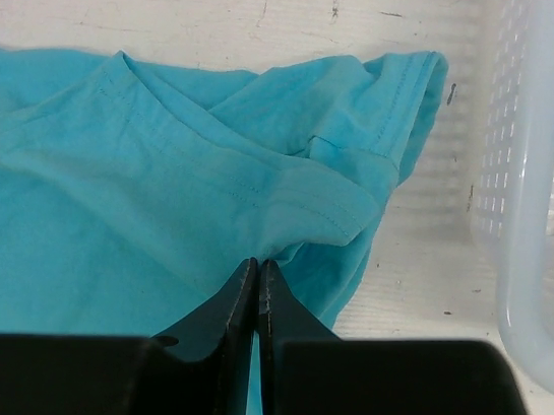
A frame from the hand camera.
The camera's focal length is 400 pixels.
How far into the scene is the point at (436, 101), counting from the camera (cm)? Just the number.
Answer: 21.7
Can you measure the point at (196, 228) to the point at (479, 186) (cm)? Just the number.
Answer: 16.1
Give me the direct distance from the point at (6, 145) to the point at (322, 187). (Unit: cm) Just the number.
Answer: 16.7
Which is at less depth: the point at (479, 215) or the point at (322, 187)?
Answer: point at (322, 187)
